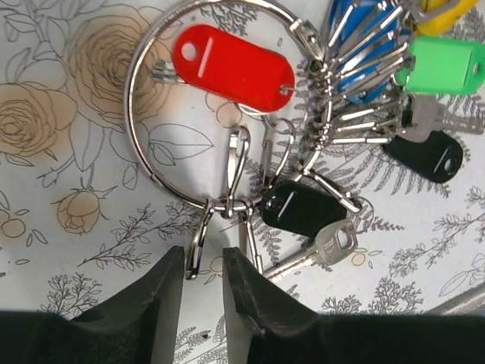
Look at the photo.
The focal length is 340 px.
Which way does the yellow key at (442, 23) slide in the picture if it's pulled away from the red tag at (216, 61), left or right?
Answer: Right
With 12 o'clock as straight ahead, which is closer to the direction of the yellow key at (442, 23) for a viewer at the camera looking where it looks: 9 o'clock or 3 o'clock?
Answer: 3 o'clock
